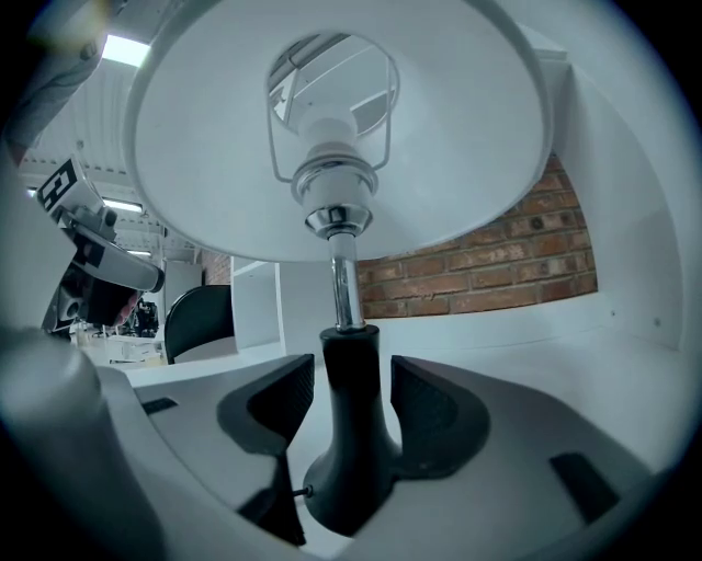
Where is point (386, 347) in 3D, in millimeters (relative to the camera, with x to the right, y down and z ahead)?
(93, 187, 423)

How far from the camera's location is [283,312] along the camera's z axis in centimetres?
31.0

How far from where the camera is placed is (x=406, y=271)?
1.579 feet

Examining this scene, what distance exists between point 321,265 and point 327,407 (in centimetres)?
31.6

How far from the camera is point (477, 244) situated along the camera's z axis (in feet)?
1.23

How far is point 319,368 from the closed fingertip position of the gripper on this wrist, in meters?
0.27

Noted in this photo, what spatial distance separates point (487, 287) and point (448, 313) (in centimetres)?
12.7

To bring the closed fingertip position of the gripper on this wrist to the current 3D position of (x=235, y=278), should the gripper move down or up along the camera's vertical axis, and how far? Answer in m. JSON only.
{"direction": "up", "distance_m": 0.053}

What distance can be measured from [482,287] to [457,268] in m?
0.08

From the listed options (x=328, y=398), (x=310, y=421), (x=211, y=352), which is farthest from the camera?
(x=211, y=352)

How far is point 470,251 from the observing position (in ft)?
1.27

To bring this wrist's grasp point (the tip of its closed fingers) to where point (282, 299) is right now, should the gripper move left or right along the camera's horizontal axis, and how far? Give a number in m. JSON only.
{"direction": "left", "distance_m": 0.131}

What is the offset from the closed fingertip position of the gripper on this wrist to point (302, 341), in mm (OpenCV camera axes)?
(-99, 80, 227)

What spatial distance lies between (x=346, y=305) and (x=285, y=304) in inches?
10.50

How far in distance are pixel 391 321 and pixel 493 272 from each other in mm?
302

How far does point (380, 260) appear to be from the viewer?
20.78 inches

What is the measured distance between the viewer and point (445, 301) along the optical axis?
0.42 meters

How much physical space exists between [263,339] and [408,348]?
17.90 inches

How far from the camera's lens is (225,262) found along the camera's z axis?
1344mm

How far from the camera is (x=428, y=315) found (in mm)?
441

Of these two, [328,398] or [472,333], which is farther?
[472,333]

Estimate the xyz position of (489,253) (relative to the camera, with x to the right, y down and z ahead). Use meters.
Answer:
(0.360, -0.066, 0.359)

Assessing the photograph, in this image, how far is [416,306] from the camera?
1.513 ft

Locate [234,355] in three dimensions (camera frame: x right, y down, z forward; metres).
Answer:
(-0.347, 0.226, 0.403)

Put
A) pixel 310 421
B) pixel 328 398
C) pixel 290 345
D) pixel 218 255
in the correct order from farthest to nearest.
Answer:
pixel 218 255
pixel 290 345
pixel 328 398
pixel 310 421

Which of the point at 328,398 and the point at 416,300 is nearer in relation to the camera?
the point at 328,398

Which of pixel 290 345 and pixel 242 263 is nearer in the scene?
pixel 290 345
